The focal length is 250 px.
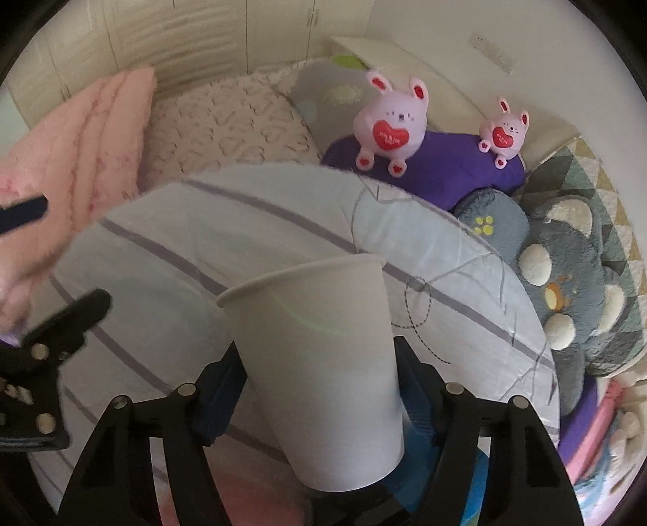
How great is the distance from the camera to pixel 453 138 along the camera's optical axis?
443mm

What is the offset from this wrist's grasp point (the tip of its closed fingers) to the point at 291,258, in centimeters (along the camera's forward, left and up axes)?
(2.2, 1.8, 4.8)

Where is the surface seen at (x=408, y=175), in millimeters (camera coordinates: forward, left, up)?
(386, -152, 174)

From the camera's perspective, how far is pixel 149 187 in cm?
62.8

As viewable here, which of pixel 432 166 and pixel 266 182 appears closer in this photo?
pixel 266 182

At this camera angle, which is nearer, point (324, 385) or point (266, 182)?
point (324, 385)

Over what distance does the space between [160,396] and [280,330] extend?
0.349ft

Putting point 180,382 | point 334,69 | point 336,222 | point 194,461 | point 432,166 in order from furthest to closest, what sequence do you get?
point 334,69
point 432,166
point 336,222
point 180,382
point 194,461

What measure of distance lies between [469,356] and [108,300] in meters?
0.214

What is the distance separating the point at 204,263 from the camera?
0.143m

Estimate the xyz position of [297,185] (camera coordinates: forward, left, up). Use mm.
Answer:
(171, 16, 65)

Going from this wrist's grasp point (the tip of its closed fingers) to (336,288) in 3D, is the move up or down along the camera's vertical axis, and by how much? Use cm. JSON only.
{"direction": "up", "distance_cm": 3.3}

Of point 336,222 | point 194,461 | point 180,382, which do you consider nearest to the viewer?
point 194,461

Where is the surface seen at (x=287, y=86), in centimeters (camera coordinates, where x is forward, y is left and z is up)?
(80.3, 13.2, 78.5)

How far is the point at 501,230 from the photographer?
46.7cm

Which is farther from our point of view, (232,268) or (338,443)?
(232,268)

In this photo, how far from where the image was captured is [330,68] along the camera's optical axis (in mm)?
712

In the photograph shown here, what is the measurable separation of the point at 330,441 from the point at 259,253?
0.112 m

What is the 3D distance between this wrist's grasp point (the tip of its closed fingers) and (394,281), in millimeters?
63

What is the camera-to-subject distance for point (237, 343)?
0.286 ft

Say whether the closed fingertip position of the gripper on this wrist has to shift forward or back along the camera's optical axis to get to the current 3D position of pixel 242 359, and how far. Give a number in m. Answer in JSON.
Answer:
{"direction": "back", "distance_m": 0.040}

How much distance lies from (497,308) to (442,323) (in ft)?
0.196

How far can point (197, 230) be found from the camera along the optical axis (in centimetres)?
14.9

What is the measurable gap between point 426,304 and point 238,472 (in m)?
0.157

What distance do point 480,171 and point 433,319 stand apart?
1.587 ft

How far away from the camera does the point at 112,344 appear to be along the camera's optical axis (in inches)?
4.61

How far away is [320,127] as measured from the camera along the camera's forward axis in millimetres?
713
